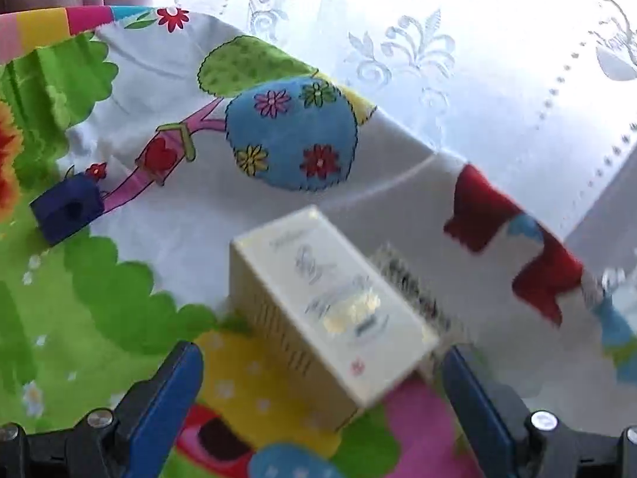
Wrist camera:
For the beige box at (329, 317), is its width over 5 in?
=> no
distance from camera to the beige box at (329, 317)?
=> 14.8 cm
